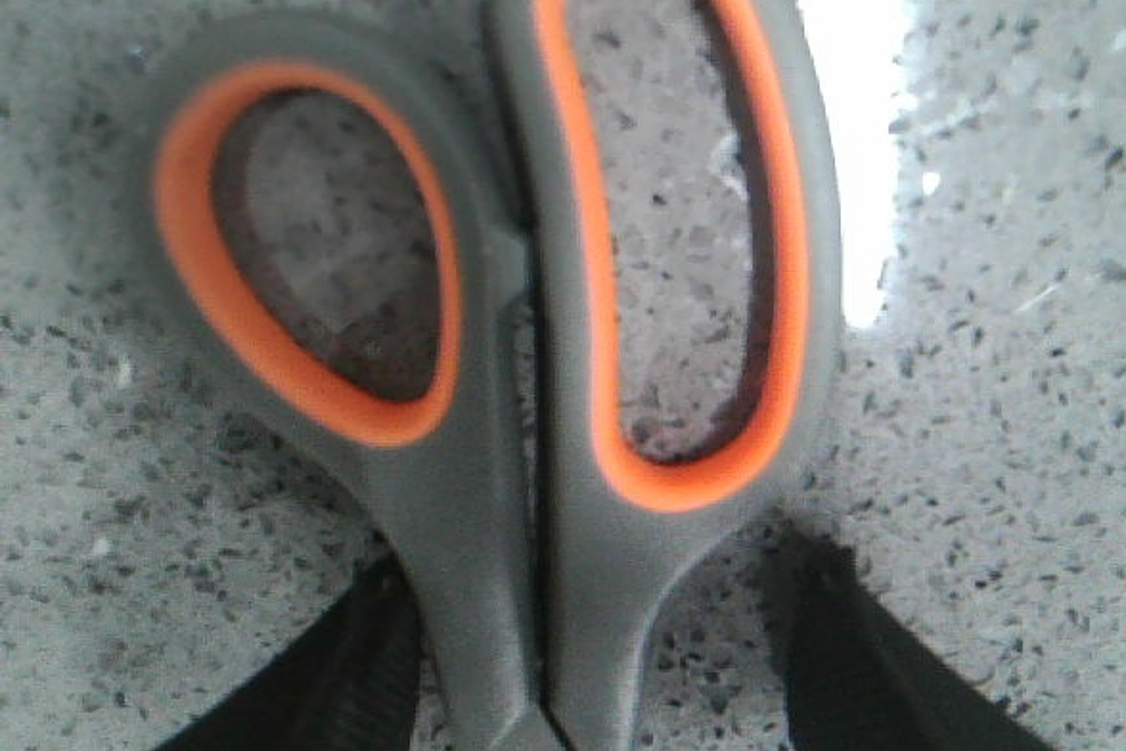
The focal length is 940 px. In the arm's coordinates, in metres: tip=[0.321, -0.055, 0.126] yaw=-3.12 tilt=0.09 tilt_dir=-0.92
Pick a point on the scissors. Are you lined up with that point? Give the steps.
Scissors: at (539, 621)
Where the gripper would land: (610, 630)
Gap right in the image ≈ -0.009 m
Gap up in the image ≈ -0.001 m
Image right, in the arm's axes = (cos(yaw), sin(yaw)) = (cos(-3.12), sin(-3.12)) = (-1.000, -0.022)
Image up, in the arm's axes = (-sin(yaw), cos(yaw)) = (0.022, -1.000)
Move = gap right × image right + gap up × image up = -0.009 × (-1.000, -0.022) + (-0.001) × (0.022, -1.000) = (0.009, 0.001) m
New position = tip + move = (0.321, -0.055) + (0.009, 0.001) = (0.330, -0.054) m
Length of the move = √(0.009² + 0.001²) = 0.009 m
Lined up (within 0.02 m)? 0.009 < 0.02, so yes
